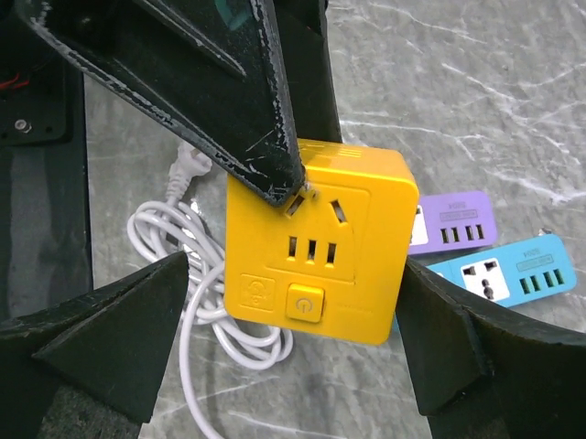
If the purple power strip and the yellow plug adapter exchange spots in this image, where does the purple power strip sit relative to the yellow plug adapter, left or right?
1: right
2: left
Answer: 2: left
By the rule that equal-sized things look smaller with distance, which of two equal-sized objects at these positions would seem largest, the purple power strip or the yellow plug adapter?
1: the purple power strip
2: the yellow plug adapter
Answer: 2: the yellow plug adapter
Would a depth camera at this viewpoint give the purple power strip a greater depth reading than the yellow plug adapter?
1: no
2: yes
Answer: 2: yes
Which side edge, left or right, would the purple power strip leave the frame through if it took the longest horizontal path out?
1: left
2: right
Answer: 1: left
